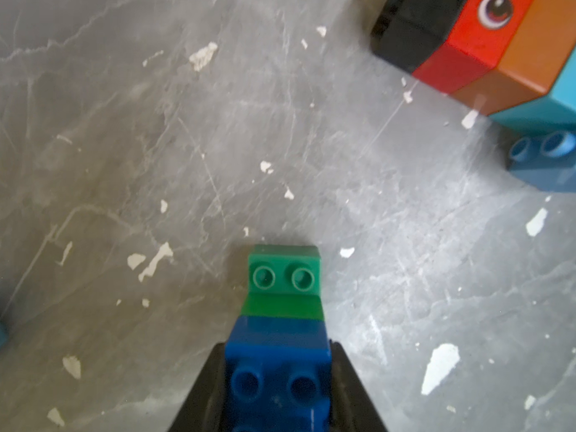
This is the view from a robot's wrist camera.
The green brick @ x=284, y=278 lies roughly 3cm from the fingertips.
From the lens, the dark blue brick @ x=277, y=392 is about 8cm away.
